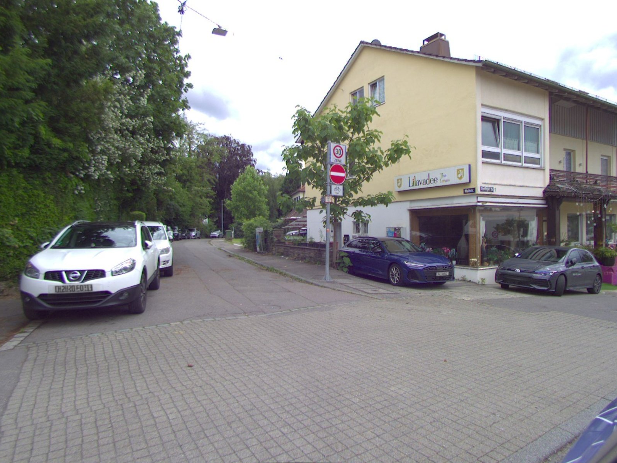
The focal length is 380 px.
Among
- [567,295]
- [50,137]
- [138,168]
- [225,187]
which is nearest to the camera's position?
[50,137]

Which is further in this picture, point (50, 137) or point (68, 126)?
point (68, 126)

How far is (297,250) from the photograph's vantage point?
1701cm

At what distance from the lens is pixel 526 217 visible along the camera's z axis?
1485cm

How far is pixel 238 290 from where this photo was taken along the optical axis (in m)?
9.18

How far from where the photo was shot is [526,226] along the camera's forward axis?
59.2ft

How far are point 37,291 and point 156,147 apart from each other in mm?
10335

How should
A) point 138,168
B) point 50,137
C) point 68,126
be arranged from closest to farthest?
point 50,137 → point 68,126 → point 138,168

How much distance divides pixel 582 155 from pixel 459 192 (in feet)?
34.3

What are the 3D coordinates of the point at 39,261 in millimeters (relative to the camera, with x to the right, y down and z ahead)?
(-4129, 447, 5799)

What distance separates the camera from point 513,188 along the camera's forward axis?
13883mm

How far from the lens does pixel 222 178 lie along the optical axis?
3053 inches

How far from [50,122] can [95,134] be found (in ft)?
3.40

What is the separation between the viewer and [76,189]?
10.4 meters

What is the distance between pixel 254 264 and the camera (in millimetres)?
16133

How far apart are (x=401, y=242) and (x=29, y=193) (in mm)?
11082

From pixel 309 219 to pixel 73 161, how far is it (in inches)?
555

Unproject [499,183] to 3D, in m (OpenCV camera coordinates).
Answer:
(6.67, -1.60, 13.49)

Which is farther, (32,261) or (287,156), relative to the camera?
(287,156)

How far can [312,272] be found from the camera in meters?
12.5

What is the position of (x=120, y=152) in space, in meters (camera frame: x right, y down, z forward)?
(-5.84, -2.36, 11.76)

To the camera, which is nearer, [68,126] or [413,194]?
[68,126]

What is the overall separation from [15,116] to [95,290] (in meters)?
5.33
